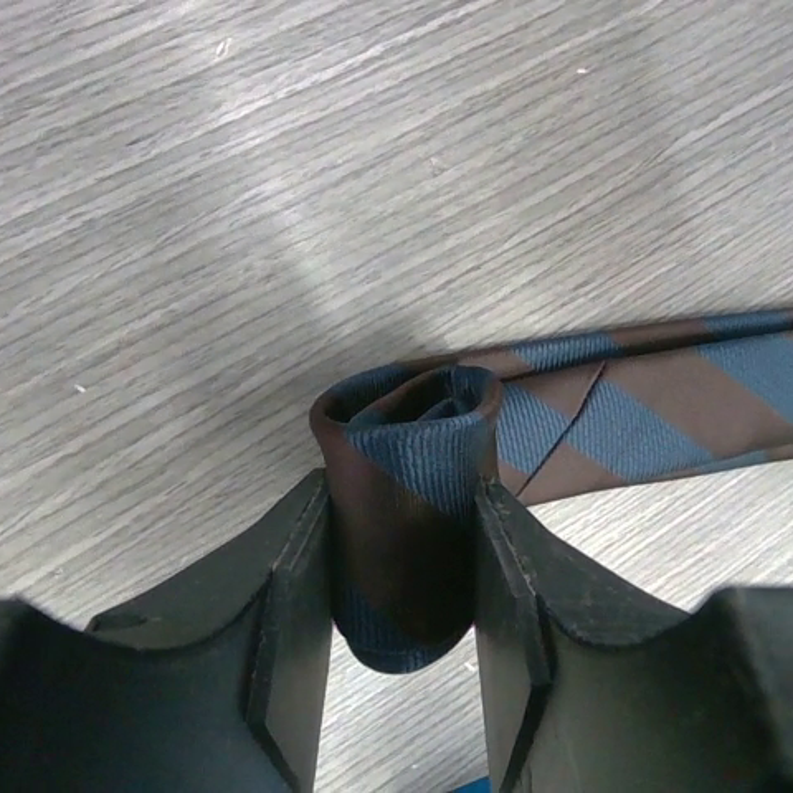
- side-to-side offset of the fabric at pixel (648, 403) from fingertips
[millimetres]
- 69 millimetres right.
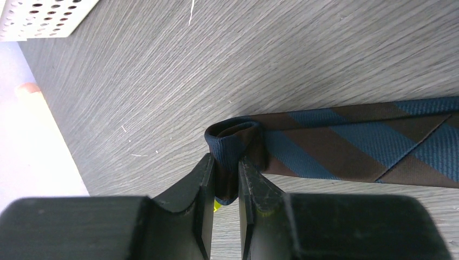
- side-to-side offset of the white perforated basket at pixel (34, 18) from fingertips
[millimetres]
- 202 millimetres left.
